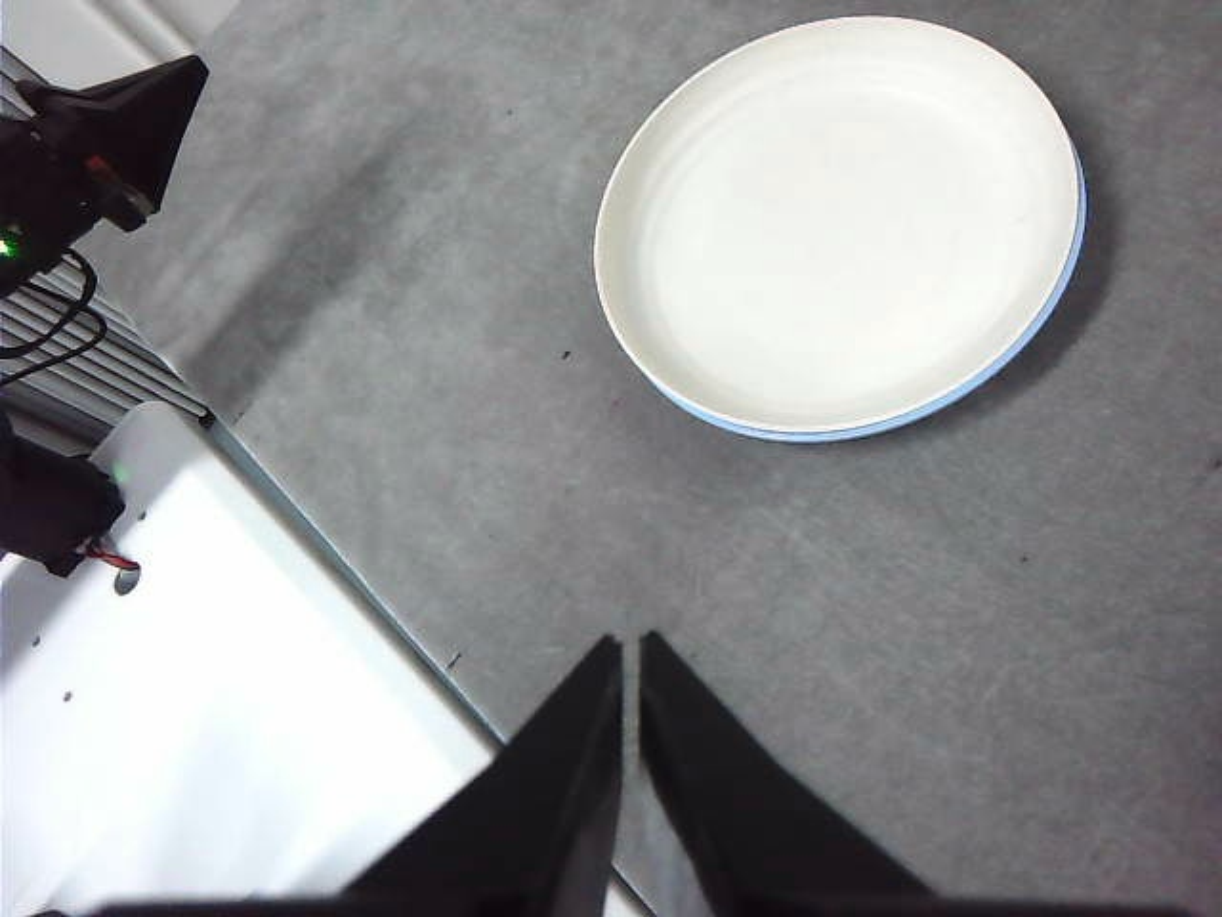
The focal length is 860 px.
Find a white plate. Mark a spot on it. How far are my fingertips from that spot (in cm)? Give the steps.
Where the fingertips would meet: at (633, 662), depth ≈ 12.3 cm
White plate: at (841, 211), depth ≈ 39.3 cm
Ahead = object depth - fingertip depth = 39.3 - 12.3 = 27.0 cm
Right of the fingertips ≈ 9.7 cm
Down from the fingertips ≈ -14.1 cm
Total distance = √(ahead² + right² + down²) = √(27.0² + 9.7² + (-14.1)²) = 32.0 cm
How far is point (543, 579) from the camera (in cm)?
38.9
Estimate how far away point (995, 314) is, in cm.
34.2
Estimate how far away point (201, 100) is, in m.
0.647
